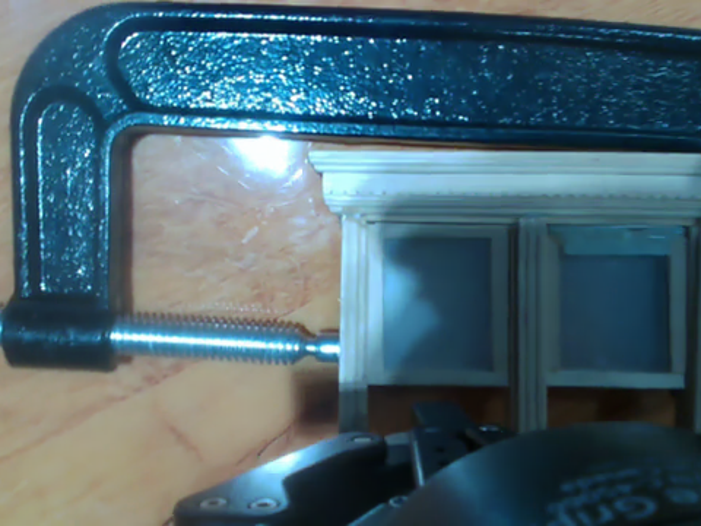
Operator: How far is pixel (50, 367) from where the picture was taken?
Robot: 241 mm.
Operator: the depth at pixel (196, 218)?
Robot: 257 mm.
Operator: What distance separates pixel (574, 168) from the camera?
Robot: 232 mm.
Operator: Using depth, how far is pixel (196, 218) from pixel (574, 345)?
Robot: 150 mm.
